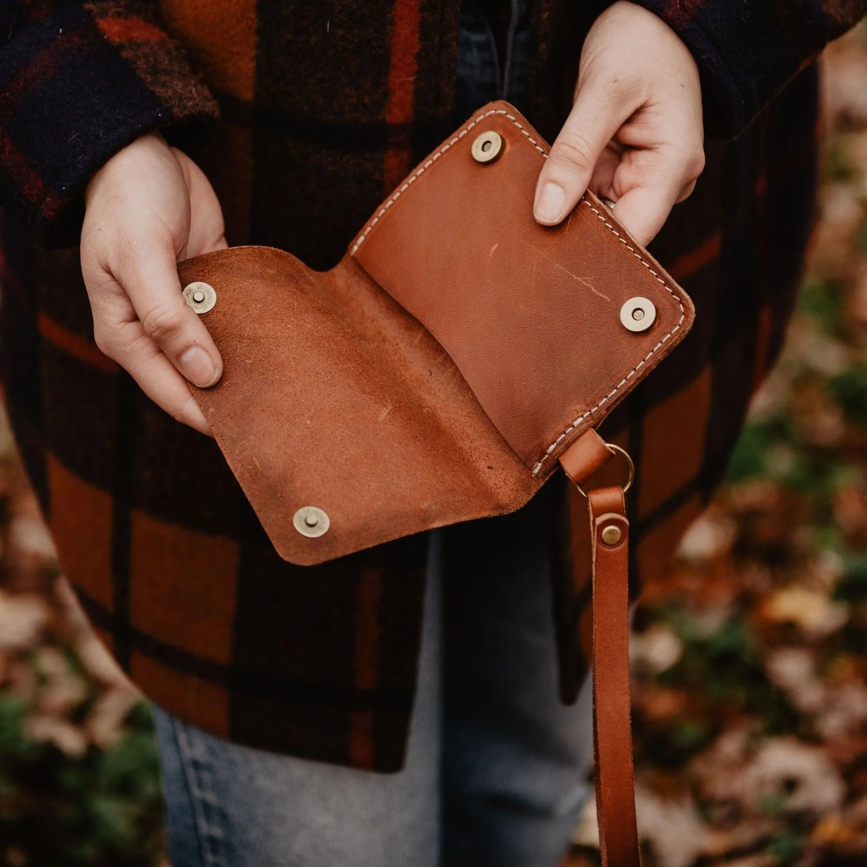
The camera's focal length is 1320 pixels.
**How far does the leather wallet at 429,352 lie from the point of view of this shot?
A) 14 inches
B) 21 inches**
B

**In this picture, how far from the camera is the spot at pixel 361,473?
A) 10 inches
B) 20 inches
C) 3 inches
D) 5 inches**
B

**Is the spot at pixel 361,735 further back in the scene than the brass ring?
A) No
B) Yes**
B

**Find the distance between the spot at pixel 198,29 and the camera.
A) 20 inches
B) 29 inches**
A

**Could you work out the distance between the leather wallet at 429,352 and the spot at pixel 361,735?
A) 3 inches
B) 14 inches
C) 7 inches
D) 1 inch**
C

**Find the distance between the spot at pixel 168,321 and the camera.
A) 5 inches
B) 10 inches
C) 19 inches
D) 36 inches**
C

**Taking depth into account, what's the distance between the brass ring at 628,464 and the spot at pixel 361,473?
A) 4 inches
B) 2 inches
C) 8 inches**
A

